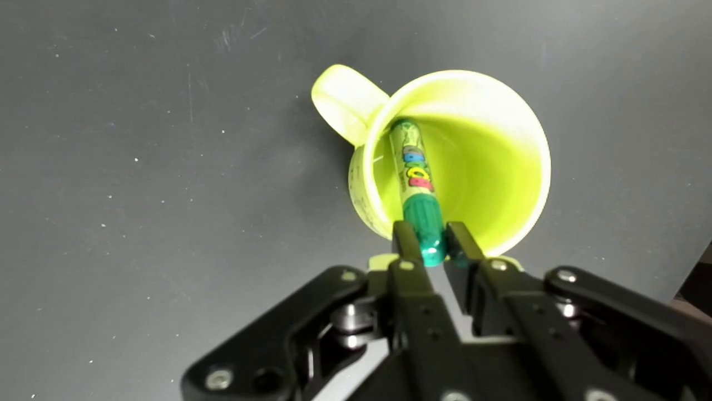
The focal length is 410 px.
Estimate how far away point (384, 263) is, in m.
0.142
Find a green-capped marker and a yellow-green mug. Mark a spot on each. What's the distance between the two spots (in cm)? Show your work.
Green-capped marker: at (421, 206), depth ≈ 18.0 cm
Yellow-green mug: at (480, 127), depth ≈ 22.4 cm
Difference across the image ≈ 5.9 cm
Depth difference = 22.4 − 18.0 = 4.4 cm
Straight-line distance = √(difference across the image² + depth difference²) = √(5.9² + 4.4²) = 7.4 cm
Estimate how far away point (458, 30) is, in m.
0.281
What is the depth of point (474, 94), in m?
0.200
